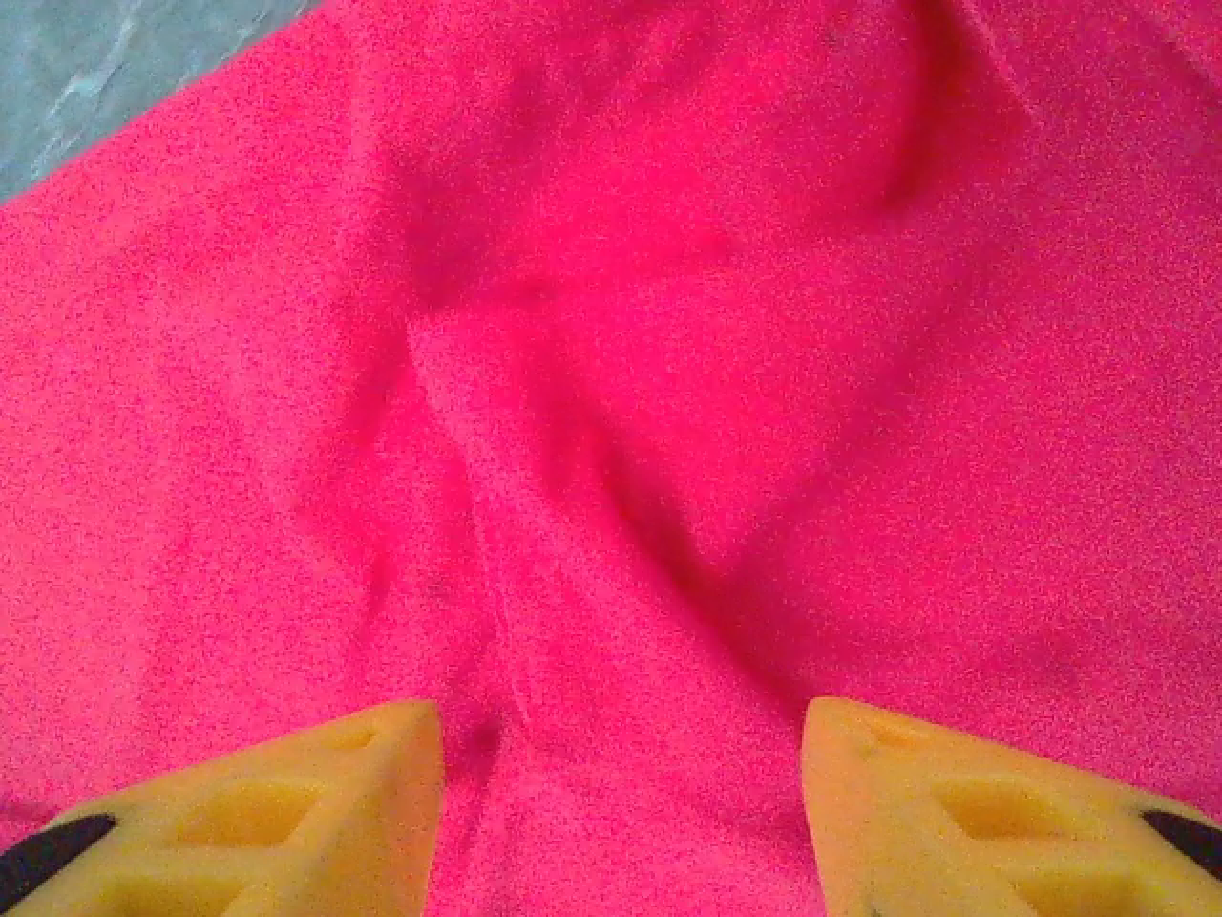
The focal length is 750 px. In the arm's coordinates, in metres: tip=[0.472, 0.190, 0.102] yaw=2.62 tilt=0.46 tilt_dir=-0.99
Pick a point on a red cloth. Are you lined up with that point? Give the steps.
Red cloth: at (621, 381)
Going straight down, the gripper lands at: (760, 542)
Gap right in the picture ≈ -0.031 m
Gap up in the picture ≈ 0.033 m
Picture right, in the arm's axes = (cos(yaw), sin(yaw)) = (cos(2.62), sin(2.62)) = (-0.867, 0.498)
Picture up, in the arm's axes = (-sin(yaw), cos(yaw)) = (-0.498, -0.867)
Move = gap right · picture right + gap up · picture up = -0.031 · (-0.867, 0.498) + 0.033 · (-0.498, -0.867) = (0.010, -0.044) m
Target = tip + move = (0.472, 0.190) + (0.010, -0.044) = (0.482, 0.146) m
Length of the move = √(0.010² + (-0.044)²) = 0.045 m
Lined up (within 0.02 m)? 0.045 ≥ 0.02, so no
